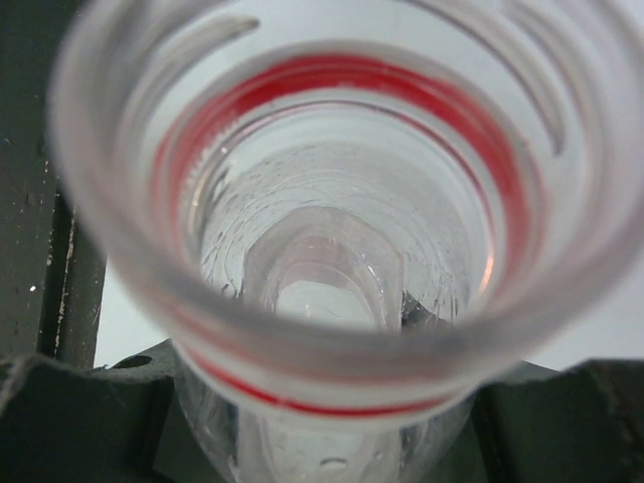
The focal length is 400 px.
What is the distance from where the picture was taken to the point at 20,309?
9.87 inches

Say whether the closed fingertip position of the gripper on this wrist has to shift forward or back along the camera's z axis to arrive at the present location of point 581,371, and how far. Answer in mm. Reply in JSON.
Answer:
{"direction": "back", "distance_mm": 115}

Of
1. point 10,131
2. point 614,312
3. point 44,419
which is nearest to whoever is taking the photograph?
point 44,419

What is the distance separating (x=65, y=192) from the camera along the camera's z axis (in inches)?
10.08

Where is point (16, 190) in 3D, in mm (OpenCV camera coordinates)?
(-198, -34, 248)

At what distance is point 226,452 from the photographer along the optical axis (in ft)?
0.218

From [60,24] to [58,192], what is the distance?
10.7cm

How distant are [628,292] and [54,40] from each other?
1.559ft

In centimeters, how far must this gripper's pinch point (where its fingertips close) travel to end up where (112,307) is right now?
18.4

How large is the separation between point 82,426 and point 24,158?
0.286 metres

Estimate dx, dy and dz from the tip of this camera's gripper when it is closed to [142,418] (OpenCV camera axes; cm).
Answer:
(-1.8, 0.1, -11.0)

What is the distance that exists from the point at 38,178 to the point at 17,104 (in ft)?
0.157

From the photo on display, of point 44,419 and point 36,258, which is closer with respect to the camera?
point 44,419

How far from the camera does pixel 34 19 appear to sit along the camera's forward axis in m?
0.246

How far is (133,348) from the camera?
266 millimetres

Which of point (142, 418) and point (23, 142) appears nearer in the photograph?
point (142, 418)

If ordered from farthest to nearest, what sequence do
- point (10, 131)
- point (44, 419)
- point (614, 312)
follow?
point (614, 312)
point (10, 131)
point (44, 419)

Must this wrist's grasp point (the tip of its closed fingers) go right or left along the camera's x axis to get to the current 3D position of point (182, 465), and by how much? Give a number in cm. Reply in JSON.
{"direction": "left", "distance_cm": 1.7}

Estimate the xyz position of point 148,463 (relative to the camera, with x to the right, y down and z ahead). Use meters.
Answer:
(-0.019, 0.023, 0.041)

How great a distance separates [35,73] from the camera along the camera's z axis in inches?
9.75

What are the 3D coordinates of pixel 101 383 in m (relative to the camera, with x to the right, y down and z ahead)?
(-0.019, 0.012, 0.033)

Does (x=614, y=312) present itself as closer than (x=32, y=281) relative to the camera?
No

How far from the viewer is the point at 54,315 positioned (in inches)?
10.16

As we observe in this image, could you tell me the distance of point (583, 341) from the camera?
32.9 centimetres

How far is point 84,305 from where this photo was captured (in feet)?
0.860

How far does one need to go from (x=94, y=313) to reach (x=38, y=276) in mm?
41
